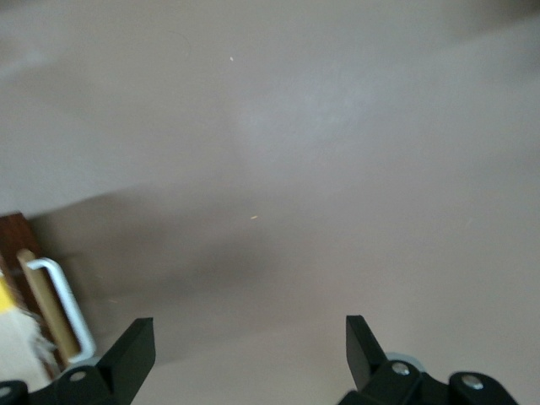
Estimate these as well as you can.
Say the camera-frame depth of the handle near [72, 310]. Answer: 486 millimeters from the camera.
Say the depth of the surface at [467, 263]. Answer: 606 millimeters from the camera.
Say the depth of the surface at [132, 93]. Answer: 560 millimeters from the camera.
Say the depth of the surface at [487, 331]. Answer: 628 millimeters from the camera.
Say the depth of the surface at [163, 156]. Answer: 578 millimeters from the camera.
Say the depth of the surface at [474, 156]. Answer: 573 millimeters from the camera.
